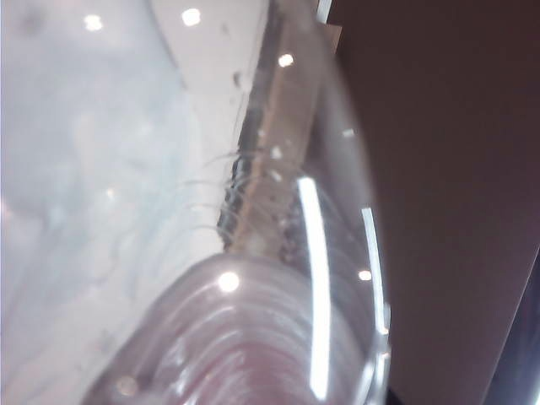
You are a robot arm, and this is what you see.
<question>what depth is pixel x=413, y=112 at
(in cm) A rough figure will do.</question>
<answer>47</answer>
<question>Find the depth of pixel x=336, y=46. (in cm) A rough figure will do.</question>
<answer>50</answer>
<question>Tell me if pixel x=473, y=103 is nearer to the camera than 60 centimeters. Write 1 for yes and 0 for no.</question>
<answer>1</answer>
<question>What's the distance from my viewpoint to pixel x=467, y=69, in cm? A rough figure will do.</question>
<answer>42</answer>
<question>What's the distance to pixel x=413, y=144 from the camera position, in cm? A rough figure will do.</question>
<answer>46</answer>
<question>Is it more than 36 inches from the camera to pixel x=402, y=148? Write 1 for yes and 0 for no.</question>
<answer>0</answer>
